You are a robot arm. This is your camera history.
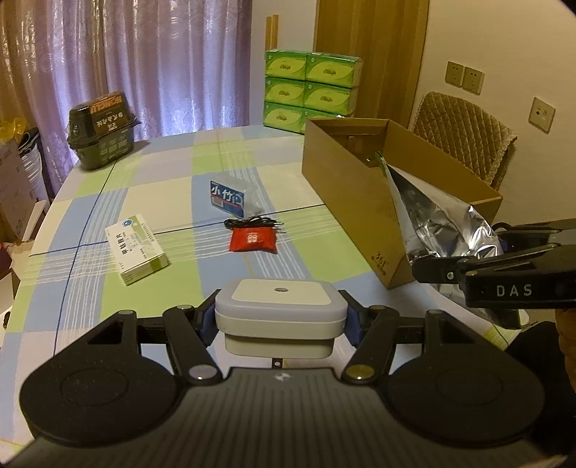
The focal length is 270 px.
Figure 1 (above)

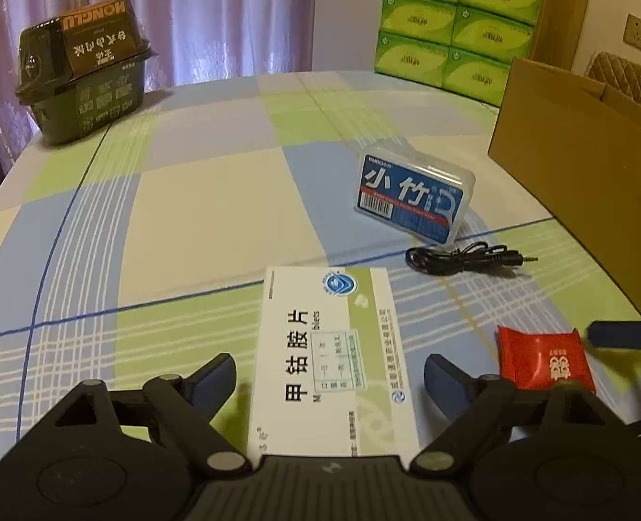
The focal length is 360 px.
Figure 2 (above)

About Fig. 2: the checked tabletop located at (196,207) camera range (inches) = 11.0
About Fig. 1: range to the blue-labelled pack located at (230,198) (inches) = 17.3
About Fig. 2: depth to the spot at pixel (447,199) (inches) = 9.2
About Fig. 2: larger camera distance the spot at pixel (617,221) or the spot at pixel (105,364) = spot at pixel (617,221)
